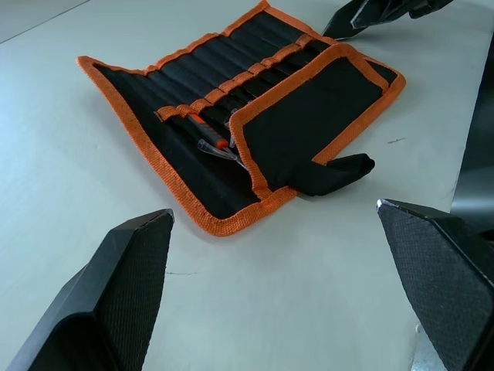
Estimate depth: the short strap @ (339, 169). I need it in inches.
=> 7.2 inches
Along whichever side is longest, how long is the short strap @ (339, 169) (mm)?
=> 51 millimetres
